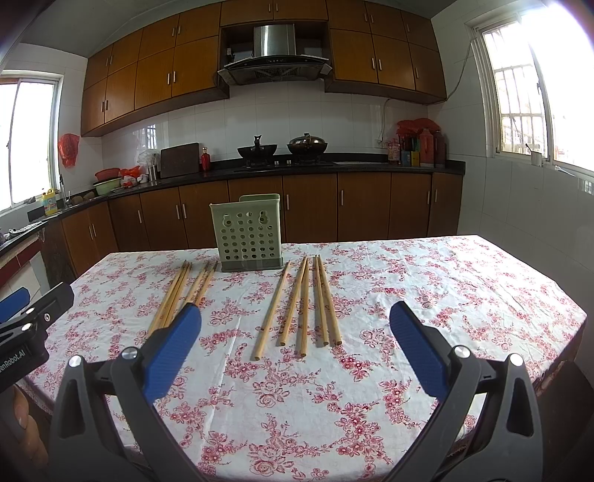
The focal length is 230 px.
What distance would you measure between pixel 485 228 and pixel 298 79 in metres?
2.023

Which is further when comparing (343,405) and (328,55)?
(328,55)

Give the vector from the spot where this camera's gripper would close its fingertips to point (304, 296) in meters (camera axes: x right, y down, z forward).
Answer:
(0.012, 0.050, 0.224)

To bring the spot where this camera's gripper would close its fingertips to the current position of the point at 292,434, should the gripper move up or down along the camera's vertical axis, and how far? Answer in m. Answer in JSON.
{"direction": "down", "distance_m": 0.137}

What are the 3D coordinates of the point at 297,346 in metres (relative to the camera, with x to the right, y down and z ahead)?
(0.002, 0.129, 0.261)

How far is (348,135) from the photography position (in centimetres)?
190.6

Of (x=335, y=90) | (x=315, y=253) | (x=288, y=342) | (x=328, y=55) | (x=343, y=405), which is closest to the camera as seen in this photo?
(x=343, y=405)

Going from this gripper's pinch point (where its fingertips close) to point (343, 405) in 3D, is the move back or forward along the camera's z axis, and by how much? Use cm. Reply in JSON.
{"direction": "forward", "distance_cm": 5.0}

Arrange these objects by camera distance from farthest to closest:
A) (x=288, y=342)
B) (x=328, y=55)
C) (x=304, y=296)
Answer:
(x=328, y=55) > (x=304, y=296) > (x=288, y=342)

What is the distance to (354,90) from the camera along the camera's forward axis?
5.468 ft

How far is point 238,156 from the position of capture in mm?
1915

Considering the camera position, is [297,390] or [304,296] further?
[304,296]

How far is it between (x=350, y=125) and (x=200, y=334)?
2100 mm

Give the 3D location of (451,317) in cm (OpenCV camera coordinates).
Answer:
(23.6, 11.5, 27.3)

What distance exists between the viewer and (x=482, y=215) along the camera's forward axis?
4.430 ft

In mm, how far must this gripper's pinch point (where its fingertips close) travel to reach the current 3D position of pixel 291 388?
138

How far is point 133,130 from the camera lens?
1729 mm

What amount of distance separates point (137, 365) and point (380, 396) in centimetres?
22.0

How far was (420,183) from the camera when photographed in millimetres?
1529

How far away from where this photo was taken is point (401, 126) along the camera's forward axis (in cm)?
179.7

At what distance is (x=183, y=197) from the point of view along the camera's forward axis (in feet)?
4.825

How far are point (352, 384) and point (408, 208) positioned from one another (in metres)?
1.664

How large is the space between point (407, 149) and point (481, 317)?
2.016 metres

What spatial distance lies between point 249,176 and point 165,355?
1495 mm

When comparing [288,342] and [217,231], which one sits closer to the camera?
[288,342]

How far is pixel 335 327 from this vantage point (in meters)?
0.283

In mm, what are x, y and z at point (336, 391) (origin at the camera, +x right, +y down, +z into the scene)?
(42, 154, 196)
